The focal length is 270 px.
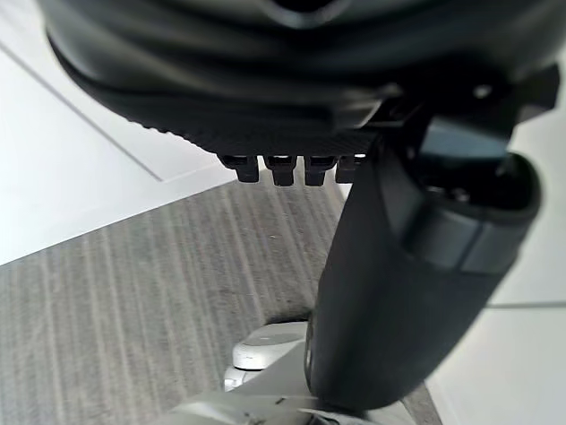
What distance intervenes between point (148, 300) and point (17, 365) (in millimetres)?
336

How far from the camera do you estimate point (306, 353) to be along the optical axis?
9.1 centimetres

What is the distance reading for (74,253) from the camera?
68.5cm

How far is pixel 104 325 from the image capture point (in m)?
0.617

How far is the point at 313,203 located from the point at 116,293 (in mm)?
510

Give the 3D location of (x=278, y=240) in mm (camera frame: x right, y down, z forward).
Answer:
(-10, 67, 621)

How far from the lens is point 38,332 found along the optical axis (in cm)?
63.0

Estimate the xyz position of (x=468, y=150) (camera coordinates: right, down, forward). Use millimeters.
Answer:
(29, -10, 41)

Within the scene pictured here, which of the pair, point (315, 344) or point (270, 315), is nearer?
point (315, 344)

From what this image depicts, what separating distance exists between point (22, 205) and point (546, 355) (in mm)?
796

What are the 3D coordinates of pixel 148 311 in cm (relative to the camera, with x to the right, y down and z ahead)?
(-30.6, 22.7, 61.3)

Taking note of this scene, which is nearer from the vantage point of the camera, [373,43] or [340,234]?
[373,43]

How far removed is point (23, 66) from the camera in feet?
1.065

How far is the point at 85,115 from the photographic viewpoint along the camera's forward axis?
41.0 cm

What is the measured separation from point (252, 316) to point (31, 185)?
1.578ft

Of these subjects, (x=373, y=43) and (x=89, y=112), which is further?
(x=89, y=112)

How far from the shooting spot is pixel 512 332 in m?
0.195

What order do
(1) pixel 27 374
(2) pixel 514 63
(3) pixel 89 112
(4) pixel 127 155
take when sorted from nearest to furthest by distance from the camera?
(2) pixel 514 63 → (3) pixel 89 112 → (4) pixel 127 155 → (1) pixel 27 374

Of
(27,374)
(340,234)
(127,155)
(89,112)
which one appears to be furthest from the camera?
(27,374)

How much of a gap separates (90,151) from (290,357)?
1.677 ft

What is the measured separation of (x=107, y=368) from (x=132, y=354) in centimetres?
6.3

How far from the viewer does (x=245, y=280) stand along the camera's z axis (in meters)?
0.601

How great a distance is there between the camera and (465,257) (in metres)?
0.037
